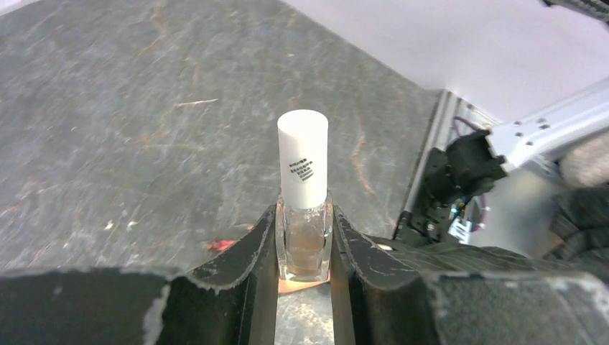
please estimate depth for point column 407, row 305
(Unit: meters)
It's roughly 0.044 m from the lens.
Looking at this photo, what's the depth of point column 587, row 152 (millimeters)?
678 mm from the camera.
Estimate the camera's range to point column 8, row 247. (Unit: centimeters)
Roughly 34.1 cm from the viewpoint.
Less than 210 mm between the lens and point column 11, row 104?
No
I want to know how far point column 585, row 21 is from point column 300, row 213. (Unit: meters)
Around 0.719 m, point to point.
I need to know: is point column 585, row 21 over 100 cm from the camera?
No
